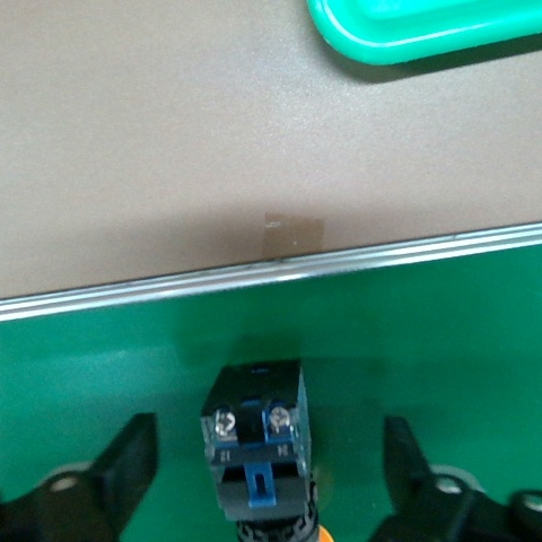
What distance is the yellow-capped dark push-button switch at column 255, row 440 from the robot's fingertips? around 1.5 in
